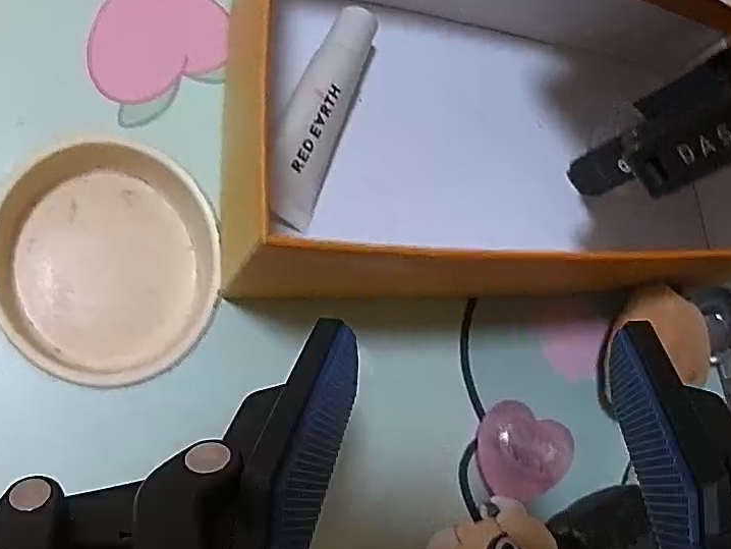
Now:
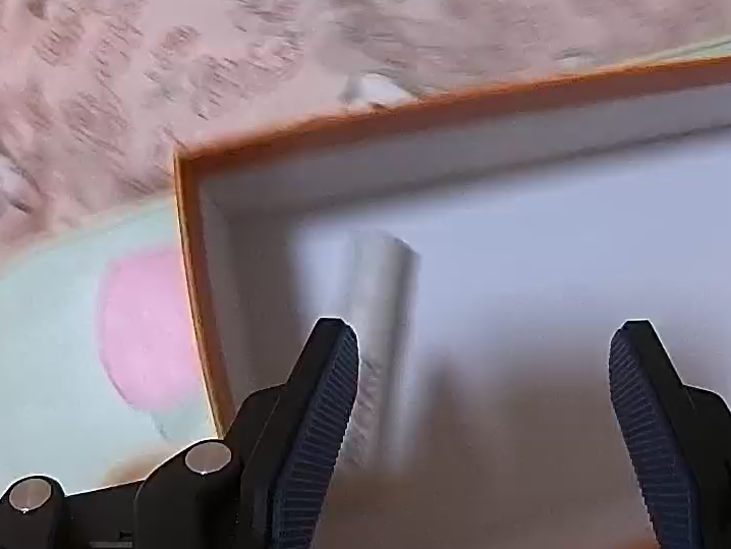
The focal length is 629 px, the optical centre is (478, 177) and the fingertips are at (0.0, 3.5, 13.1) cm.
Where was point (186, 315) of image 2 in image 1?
[182, 44]
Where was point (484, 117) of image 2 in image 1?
out of view
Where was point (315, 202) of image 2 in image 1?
out of view
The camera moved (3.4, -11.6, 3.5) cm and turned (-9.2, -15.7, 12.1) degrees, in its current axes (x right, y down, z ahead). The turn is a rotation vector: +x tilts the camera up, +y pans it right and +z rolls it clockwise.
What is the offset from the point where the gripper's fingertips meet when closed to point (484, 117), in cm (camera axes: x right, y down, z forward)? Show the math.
In image 1: out of view, so can't triangulate
Depth: about 17.8 cm
Right of the camera = (x - centre x) * depth / focal length = (484 - 478) * 17.8 / 629 = 0.2 cm
Down from the camera = (y - centre y) * depth / focal length = (117 - 177) * 17.8 / 629 = -1.7 cm
Offset = (right, down, depth) - fingertips = (0.2, -1.7, 17.8) - (0.0, 3.5, 13.1) = (0.2, -5.2, 4.7) cm
Between the fingers? no
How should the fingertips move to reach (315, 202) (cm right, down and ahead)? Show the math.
In image 1: out of view, so can't triangulate
Depth: about 20.4 cm
Right of the camera = (x - centre x) * depth / focal length = (315 - 478) * 20.4 / 629 = -5.3 cm
Down from the camera = (y - centre y) * depth / focal length = (202 - 177) * 20.4 / 629 = 0.8 cm
Offset = (right, down, depth) - fingertips = (-5.3, 0.8, 20.4) - (0.0, 3.5, 13.1) = (-5.3, -2.7, 7.3) cm
Between the fingers? no
